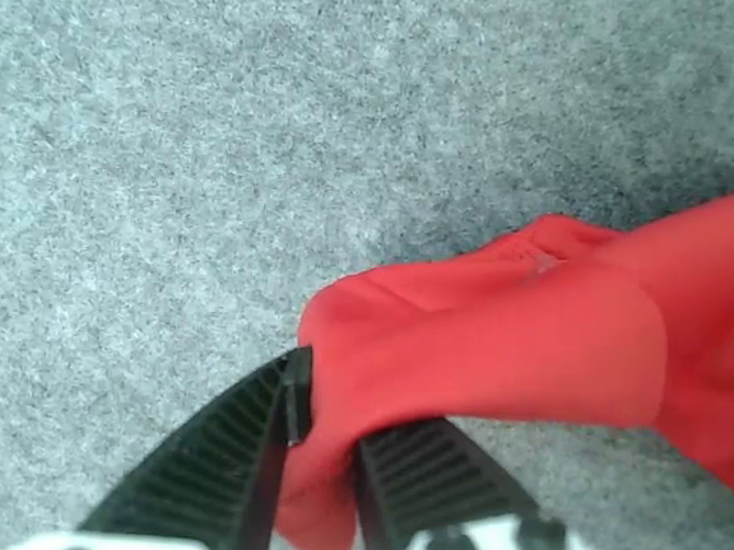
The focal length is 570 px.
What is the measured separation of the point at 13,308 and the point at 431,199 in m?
0.152

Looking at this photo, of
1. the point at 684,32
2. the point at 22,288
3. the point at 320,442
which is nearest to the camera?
the point at 320,442

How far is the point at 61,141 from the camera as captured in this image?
191mm

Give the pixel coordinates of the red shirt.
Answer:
(519,341)

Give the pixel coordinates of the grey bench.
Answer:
(200, 150)

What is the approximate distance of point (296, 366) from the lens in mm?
126

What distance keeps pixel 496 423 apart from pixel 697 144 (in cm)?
11.1

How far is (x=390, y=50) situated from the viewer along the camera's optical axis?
182mm

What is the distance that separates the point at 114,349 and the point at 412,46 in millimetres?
145

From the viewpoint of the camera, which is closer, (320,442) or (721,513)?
(320,442)

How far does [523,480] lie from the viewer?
206 millimetres

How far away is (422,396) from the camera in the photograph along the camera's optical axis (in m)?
0.113

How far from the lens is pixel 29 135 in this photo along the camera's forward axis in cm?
19.1

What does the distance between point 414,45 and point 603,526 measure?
0.580 feet

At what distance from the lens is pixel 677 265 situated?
5.27 inches

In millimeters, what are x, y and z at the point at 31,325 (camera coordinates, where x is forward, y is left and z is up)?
(203, 120, -18)

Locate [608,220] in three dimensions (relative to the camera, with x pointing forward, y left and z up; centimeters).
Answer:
(18.8, -7.8, 1.8)

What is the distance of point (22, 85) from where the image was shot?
0.188 metres

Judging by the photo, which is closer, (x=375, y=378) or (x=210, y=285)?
(x=375, y=378)
